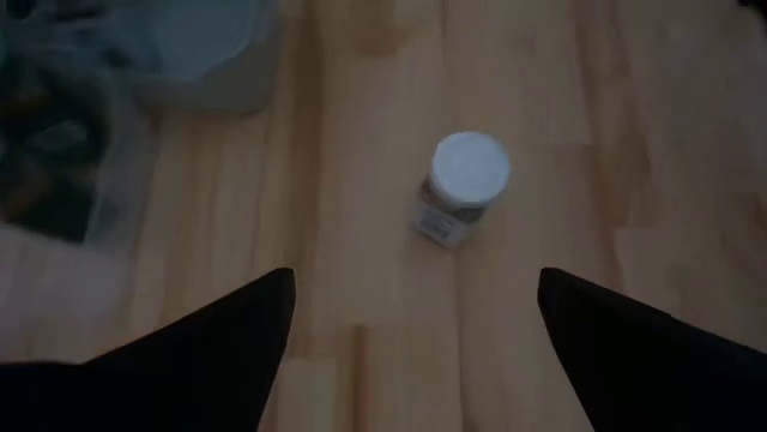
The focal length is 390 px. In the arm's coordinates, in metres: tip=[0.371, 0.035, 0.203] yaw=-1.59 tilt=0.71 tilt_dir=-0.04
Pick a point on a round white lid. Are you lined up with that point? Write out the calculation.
Round white lid: pixel (470, 161)
Where the gripper would land if it went straight down: (396, 337)
Offset right in the picture ≈ 0.039 m
Offset up in the picture ≈ 0.091 m
Picture right, in the arm's axes = (cos(yaw), sin(yaw)) = (cos(-1.59), sin(-1.59)) = (-0.019, -1.000)
Picture up, in the arm's axes = (-sin(yaw), cos(yaw)) = (1.000, -0.019)
Move = offset right × picture right + offset up × picture up = 0.039 × (-0.019, -1.000) + 0.091 × (1.000, -0.019) = (0.090, -0.041) m
Target = tip + move = (0.371, 0.035) + (0.090, -0.041) = (0.461, -0.006) m
Distance to move = √(0.090² + (-0.041)²) = 0.099 m
Lined up (within 0.02 m)? 0.099 ≥ 0.02, so no
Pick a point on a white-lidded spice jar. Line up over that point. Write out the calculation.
White-lidded spice jar: pixel (464, 184)
Where the gripper would land if it went straight down: (396, 337)
Offset right in the picture ≈ 0.036 m
Offset up in the picture ≈ 0.077 m
Picture right, in the arm's axes = (cos(yaw), sin(yaw)) = (cos(-1.59), sin(-1.59)) = (-0.019, -1.000)
Picture up, in the arm's axes = (-sin(yaw), cos(yaw)) = (1.000, -0.019)
Move = offset right × picture right + offset up × picture up = 0.036 × (-0.019, -1.000) + 0.077 × (1.000, -0.019) = (0.076, -0.037) m
Target = tip + move = (0.371, 0.035) + (0.076, -0.037) = (0.447, -0.002) m
Distance to move = √(0.076² + (-0.037)²) = 0.085 m
Already lined up (within 0.02 m)? 0.085 ≥ 0.02, so no
